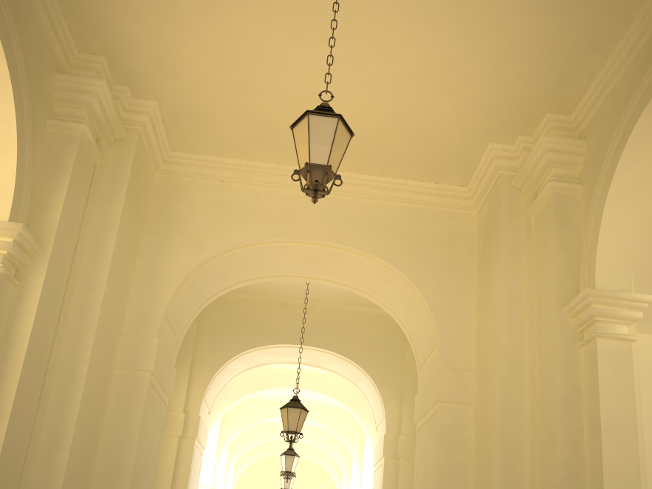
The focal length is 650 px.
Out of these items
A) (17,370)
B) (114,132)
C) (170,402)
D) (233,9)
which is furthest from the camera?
(170,402)

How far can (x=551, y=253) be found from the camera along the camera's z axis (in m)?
7.03

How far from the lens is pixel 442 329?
8346 mm

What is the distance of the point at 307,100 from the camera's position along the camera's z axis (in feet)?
25.9

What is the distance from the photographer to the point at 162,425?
346 inches

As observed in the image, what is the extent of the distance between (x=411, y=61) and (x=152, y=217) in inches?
154

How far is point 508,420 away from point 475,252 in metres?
2.73

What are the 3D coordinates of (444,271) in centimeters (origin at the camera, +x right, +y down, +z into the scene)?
(160, 36, 874)

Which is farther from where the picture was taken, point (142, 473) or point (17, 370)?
point (142, 473)

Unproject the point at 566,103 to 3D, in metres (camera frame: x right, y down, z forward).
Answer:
(2.69, -1.55, 7.50)

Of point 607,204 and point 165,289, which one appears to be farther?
point 165,289

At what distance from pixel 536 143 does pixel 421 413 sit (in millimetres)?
3808

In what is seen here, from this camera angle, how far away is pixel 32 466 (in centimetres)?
624

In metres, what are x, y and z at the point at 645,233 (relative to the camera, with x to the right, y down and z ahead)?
(4.88, -0.16, 9.94)

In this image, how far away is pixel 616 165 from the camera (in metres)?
6.29

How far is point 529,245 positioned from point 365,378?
6095mm

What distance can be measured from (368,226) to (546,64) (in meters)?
3.03

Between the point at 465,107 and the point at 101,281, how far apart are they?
457 centimetres

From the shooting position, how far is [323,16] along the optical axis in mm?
6788

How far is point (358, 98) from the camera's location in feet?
25.5

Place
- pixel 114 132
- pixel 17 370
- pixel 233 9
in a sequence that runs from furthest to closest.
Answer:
1. pixel 114 132
2. pixel 233 9
3. pixel 17 370

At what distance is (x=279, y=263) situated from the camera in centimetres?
949
